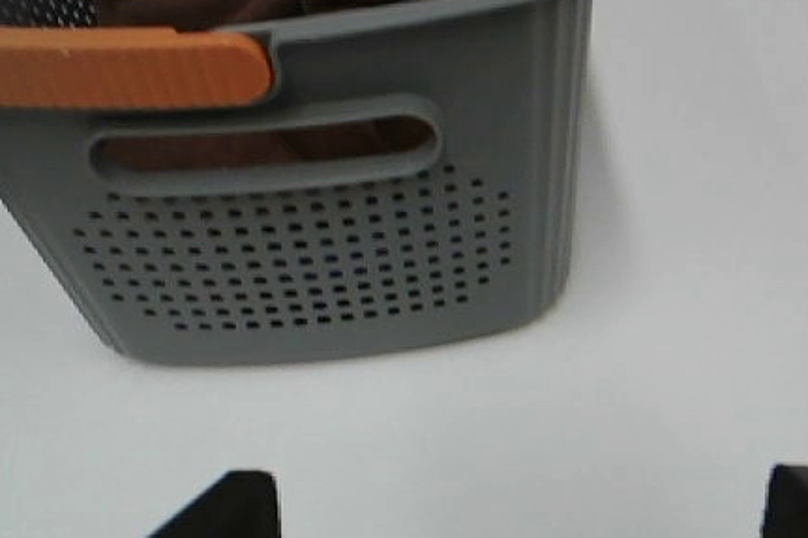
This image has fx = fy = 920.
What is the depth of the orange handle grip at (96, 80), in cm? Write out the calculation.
Actual size ≈ 2.5 cm
Opposite edges: (96, 110), (97, 29)
Apparent size = √((97 - 96)² + (110 - 29)²) = 81 px
Distance = focal length · actual size / apparent size = 920 · 2.5 / 81 = 28.4 cm
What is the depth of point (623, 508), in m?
0.394
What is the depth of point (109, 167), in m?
0.334
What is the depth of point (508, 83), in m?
0.322
